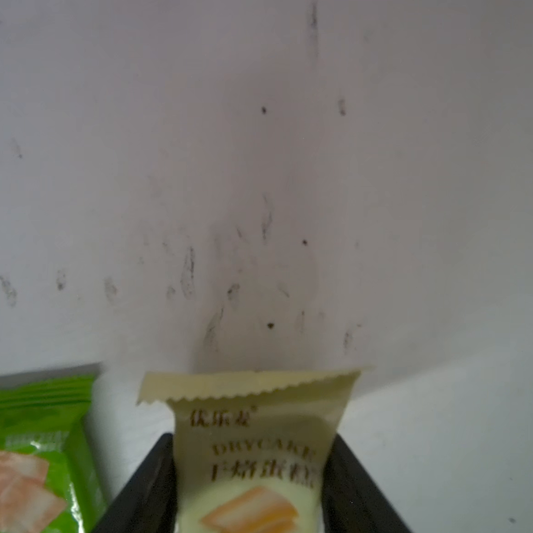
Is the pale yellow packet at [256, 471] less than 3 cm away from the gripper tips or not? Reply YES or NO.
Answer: YES.
